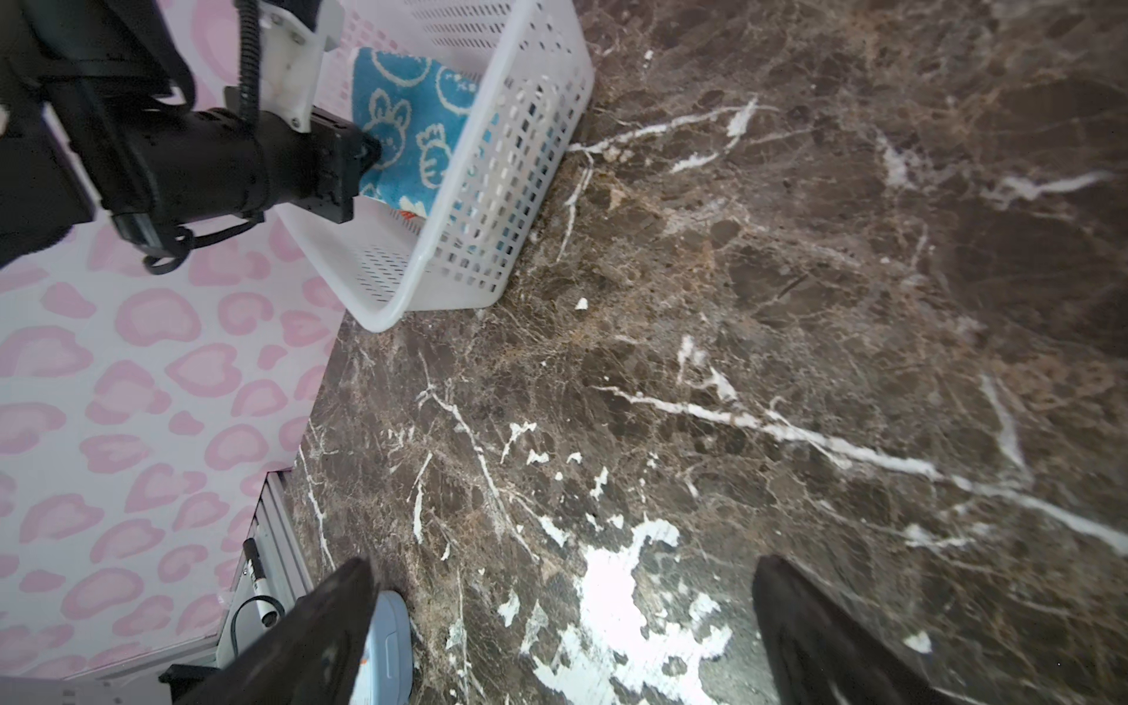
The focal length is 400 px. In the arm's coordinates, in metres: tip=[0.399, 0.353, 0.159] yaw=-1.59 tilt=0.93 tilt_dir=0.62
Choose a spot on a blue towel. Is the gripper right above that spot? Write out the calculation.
Blue towel: pixel (413, 98)
Where the gripper would land: (732, 510)
Offset right in the image ≈ -0.225 m
Offset up in the image ≈ 0.322 m
Image right, in the arm's axes = (cos(yaw), sin(yaw)) = (cos(-1.59), sin(-1.59)) = (-0.019, -1.000)
Image up, in the arm's axes = (-sin(yaw), cos(yaw)) = (1.000, -0.019)
Move = offset right * image right + offset up * image up = -0.225 * (-0.019, -1.000) + 0.322 * (1.000, -0.019) = (0.326, 0.219) m
Target = tip + move = (0.399, 0.353) + (0.326, 0.219) = (0.725, 0.572) m
Length of the move = sqrt(0.326^2 + 0.219^2) = 0.393 m
Lined up (within 0.02 m)? 0.393 >= 0.02, so no
